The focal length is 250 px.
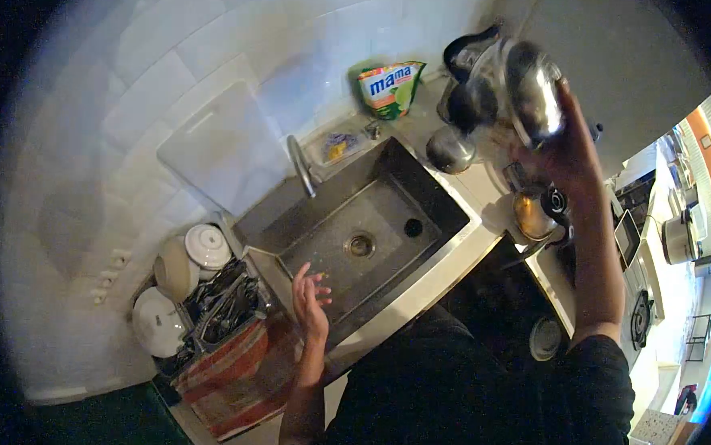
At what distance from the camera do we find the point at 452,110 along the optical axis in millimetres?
332

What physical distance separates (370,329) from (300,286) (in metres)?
0.224

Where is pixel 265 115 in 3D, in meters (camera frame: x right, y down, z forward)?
(-0.221, -0.263, 0.536)

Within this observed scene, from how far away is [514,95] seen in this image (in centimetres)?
20.7

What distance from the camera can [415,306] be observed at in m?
0.603

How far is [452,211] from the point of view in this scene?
33.78 inches

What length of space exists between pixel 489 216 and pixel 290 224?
0.611 m

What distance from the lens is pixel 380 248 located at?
0.857 m

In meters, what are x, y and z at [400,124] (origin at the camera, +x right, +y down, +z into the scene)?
(0.140, -0.317, 0.740)

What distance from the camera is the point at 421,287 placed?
0.609 m

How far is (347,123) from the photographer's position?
0.688 m

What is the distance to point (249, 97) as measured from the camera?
46.7 cm

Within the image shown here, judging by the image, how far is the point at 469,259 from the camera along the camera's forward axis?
62.0 cm

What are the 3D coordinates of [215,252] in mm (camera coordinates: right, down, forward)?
(-375, 74, 584)
